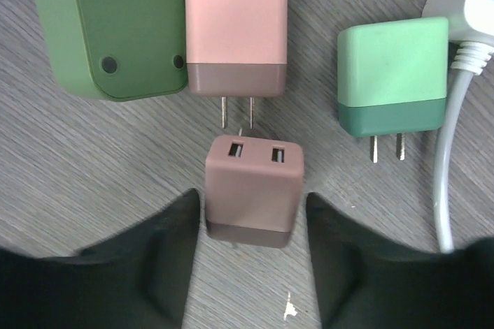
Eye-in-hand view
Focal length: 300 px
- For someone behind the camera facing the same way, is the white power strip at x=490, y=21 on their left-hand side?
- no
- Swiping the white power strip at x=490, y=21 away from the gripper: left or right, from the camera's view?
- right
